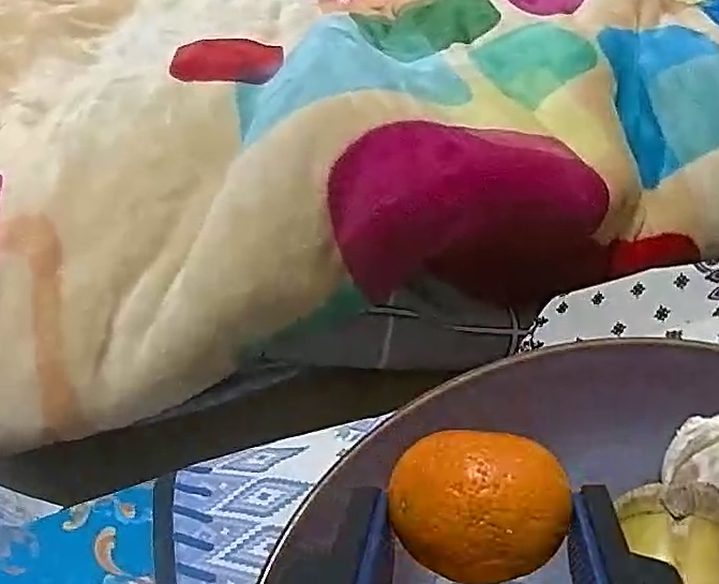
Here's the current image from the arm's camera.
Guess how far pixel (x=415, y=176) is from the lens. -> Roughly 31.3 centimeters from the viewpoint.
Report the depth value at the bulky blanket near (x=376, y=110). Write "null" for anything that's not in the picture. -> Maybe 33.4 centimeters.
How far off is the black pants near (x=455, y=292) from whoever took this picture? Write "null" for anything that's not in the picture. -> null
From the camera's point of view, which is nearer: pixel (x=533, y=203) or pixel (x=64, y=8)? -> Pixel (x=533, y=203).
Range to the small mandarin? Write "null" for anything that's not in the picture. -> Approximately 10.2 centimeters.
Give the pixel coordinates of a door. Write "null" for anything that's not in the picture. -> null
